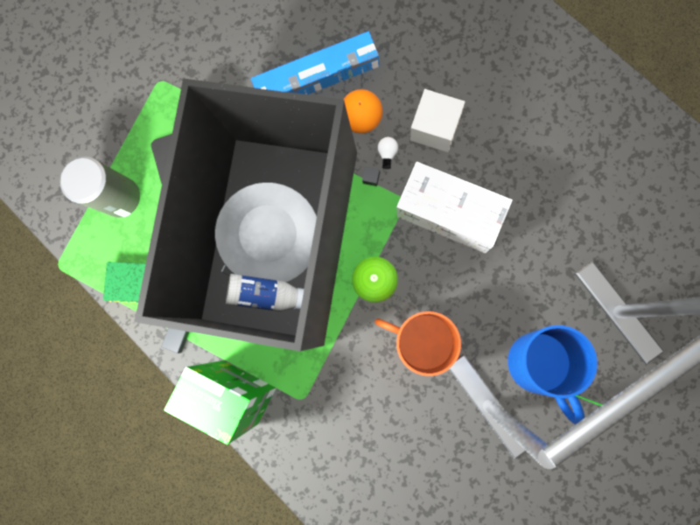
1. Which has the larger depth value, the mug at (x=426, y=342) or the box at (x=220, y=400)?
The mug
2. Depth estimate for the point at (x=627, y=368), please. In cm, please.
87cm
3. Work out how far the box at (x=220, y=400) is from the mug at (x=426, y=342). In cm, please.
31cm
4. What distance separates the can at (x=99, y=187) from the camera? In cm, please.
84cm
5. How far away does the bottle at (x=262, y=293) sit from the point where this was shot? In cm, please.
83cm
6. how far away is the point at (x=473, y=192) from the camera in this shot
In cm, please.
84cm
